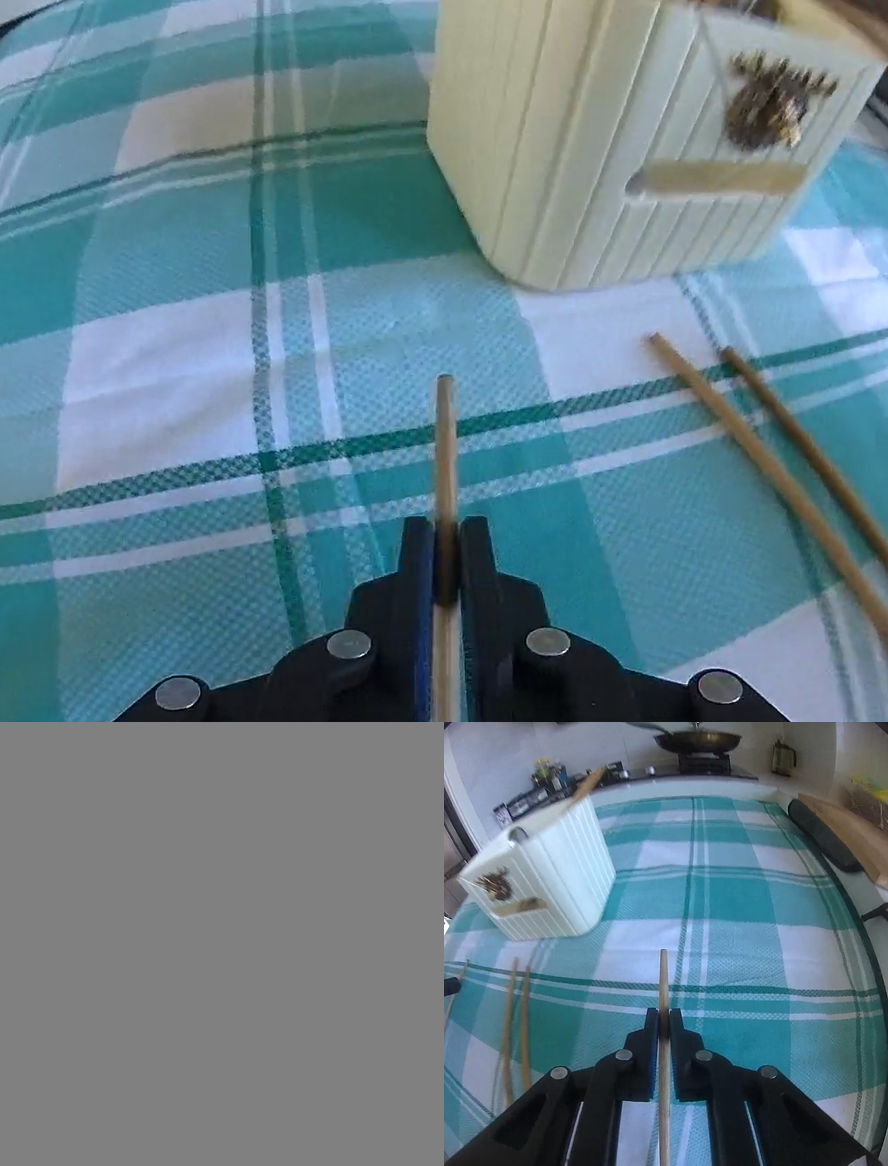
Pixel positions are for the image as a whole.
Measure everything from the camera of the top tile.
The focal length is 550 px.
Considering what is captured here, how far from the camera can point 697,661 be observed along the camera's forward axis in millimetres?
145

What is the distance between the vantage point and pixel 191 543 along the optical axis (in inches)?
5.93

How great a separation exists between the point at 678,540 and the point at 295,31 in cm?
38.0

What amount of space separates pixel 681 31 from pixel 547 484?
0.468 feet

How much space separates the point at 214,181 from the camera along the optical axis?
0.236 m

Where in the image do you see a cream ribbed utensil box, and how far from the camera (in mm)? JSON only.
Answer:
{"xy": [587, 113], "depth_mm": 146}

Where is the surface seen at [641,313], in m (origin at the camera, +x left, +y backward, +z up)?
(-0.080, -0.216, 0.020)

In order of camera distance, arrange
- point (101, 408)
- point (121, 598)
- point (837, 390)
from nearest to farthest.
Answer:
point (121, 598)
point (101, 408)
point (837, 390)

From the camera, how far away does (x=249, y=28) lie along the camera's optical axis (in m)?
0.331

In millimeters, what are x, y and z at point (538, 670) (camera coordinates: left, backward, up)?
(-13, -65, -41)

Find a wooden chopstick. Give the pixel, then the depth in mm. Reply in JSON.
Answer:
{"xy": [445, 446], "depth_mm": 142}

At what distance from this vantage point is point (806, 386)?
0.207m

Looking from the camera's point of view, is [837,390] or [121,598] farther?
[837,390]

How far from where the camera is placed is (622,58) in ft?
0.423

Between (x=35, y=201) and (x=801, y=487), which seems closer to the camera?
(x=801, y=487)

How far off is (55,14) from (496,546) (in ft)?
1.958

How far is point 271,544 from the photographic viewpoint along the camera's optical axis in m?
0.154

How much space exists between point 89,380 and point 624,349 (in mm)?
203

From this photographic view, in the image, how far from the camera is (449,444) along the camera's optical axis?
0.469ft
